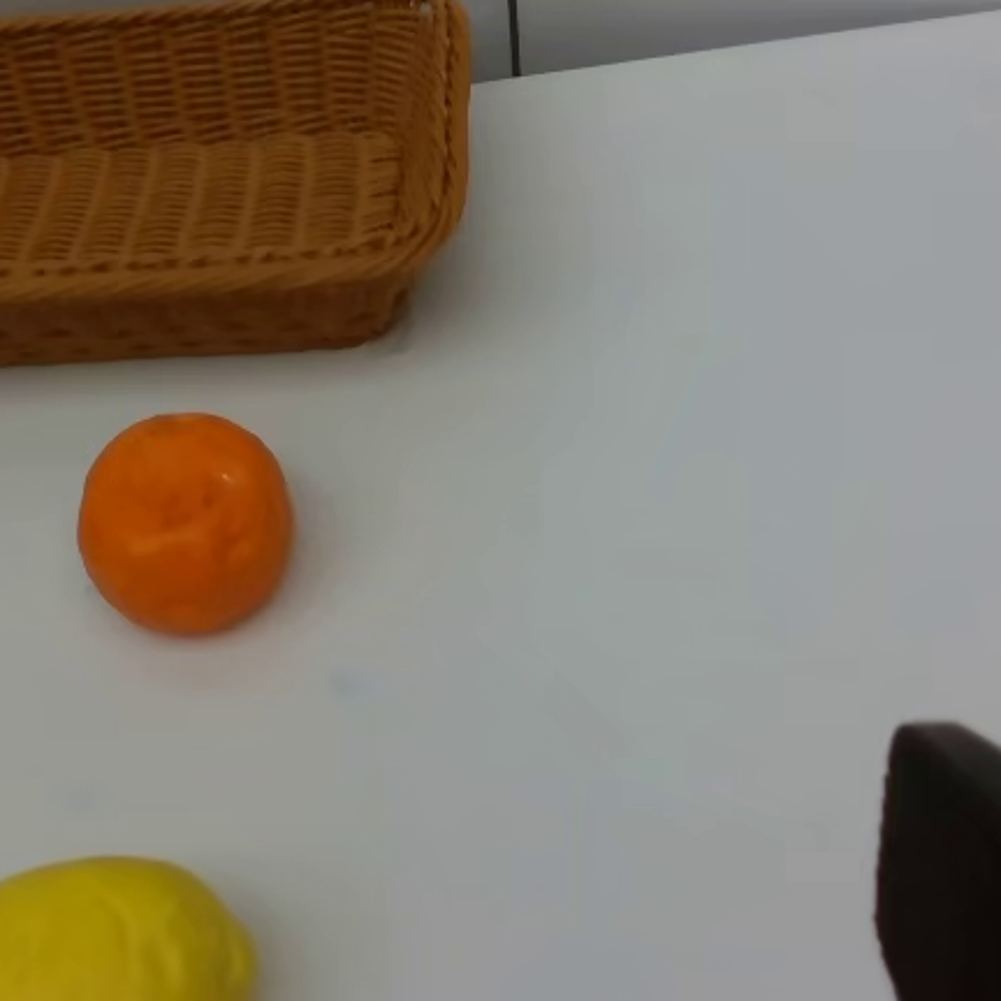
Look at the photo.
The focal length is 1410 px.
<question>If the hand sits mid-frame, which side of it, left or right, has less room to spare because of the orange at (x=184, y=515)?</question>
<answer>Left.</answer>
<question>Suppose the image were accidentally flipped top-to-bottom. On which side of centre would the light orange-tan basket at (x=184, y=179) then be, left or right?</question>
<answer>Left.</answer>
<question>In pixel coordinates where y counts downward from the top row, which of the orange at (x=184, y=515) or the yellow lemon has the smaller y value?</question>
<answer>The orange.</answer>
